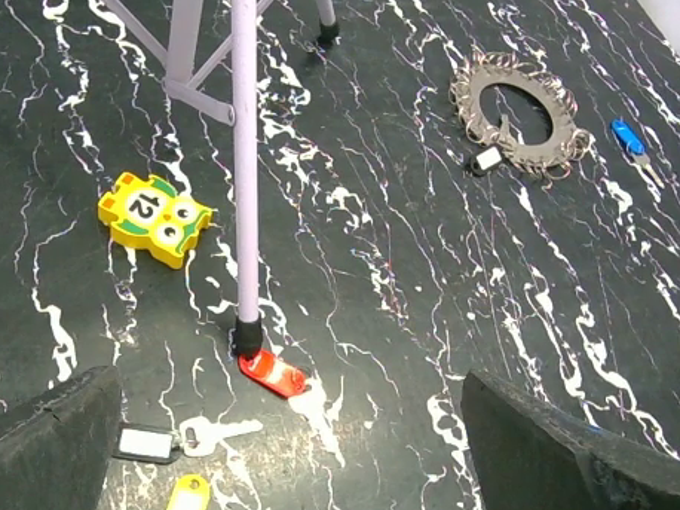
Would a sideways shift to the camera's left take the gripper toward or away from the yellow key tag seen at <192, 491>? Toward.
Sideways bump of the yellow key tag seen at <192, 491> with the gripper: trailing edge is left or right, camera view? Right.
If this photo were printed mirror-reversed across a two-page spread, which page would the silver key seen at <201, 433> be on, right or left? Right.
